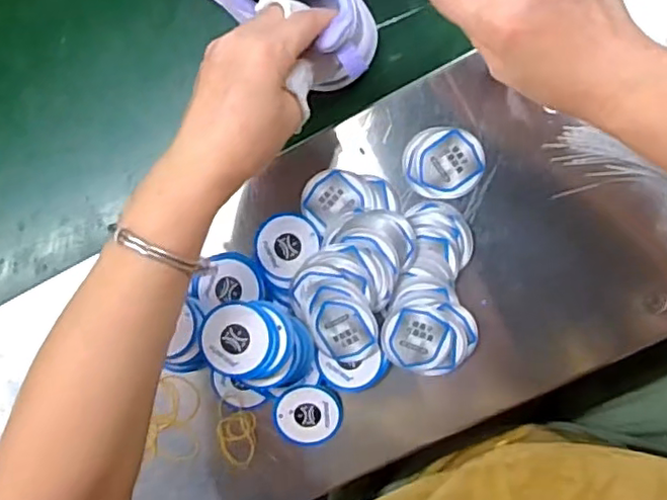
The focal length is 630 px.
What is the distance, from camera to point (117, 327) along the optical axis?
33.4cm

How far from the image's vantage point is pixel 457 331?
1.422ft

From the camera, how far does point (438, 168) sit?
1.442 feet

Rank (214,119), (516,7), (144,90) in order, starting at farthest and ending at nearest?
(144,90) → (214,119) → (516,7)

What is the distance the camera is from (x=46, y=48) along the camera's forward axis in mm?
504

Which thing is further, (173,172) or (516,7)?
(173,172)

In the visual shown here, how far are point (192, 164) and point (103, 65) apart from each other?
211 millimetres

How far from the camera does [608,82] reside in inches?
12.55

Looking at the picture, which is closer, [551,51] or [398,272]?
[551,51]

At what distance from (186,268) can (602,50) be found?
0.829 feet

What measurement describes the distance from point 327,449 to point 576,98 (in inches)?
22.78

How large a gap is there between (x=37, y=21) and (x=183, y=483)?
38.2cm

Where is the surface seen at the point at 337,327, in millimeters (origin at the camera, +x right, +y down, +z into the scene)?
(3, 54, 440)

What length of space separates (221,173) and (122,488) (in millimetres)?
181

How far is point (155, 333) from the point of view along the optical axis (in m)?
0.352

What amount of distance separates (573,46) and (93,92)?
1.206 ft

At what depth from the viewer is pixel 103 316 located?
0.334 meters

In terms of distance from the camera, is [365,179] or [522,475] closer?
[522,475]

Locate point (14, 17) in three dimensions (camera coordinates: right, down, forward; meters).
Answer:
(-0.255, -0.186, 0.507)

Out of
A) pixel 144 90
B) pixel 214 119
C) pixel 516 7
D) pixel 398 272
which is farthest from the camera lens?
pixel 144 90

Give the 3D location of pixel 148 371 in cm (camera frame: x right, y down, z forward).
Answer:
(-10.4, 6.8, 35.4)

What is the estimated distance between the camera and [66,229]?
512 millimetres

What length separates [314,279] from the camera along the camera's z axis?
1.440 ft
